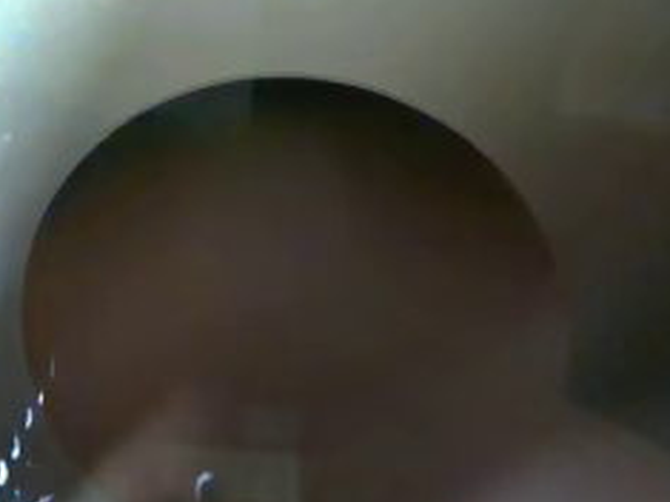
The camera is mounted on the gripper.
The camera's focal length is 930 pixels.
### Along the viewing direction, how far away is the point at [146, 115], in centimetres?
I'd say 7.9 cm.

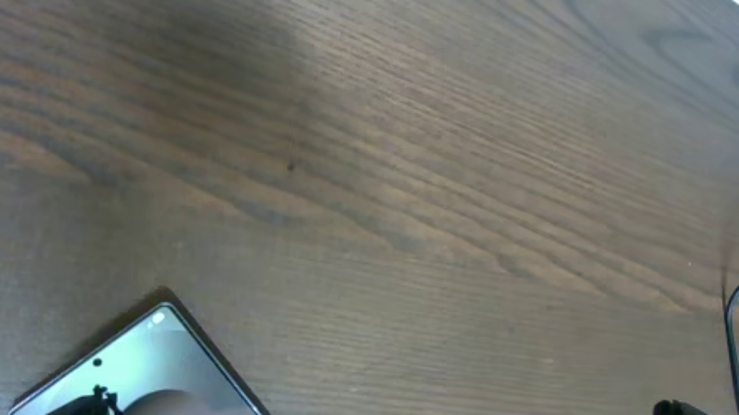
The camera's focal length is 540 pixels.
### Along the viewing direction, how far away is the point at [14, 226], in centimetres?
I'd say 24.2 cm.

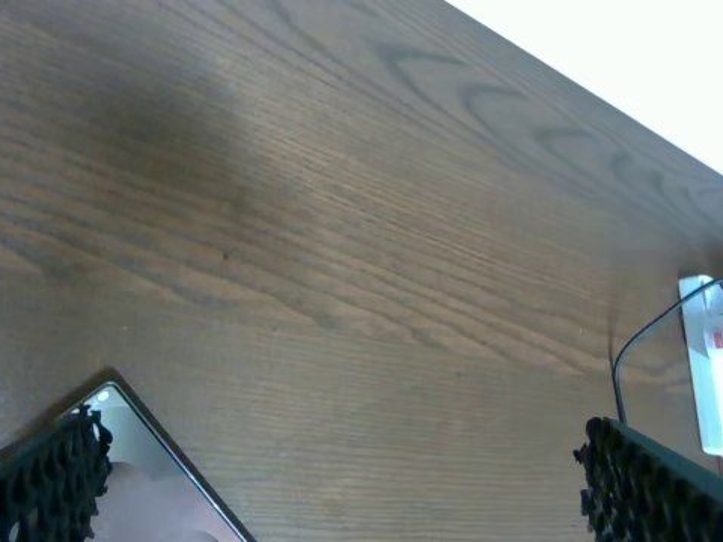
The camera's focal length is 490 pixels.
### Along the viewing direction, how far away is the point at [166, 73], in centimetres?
I'd say 31.5 cm.

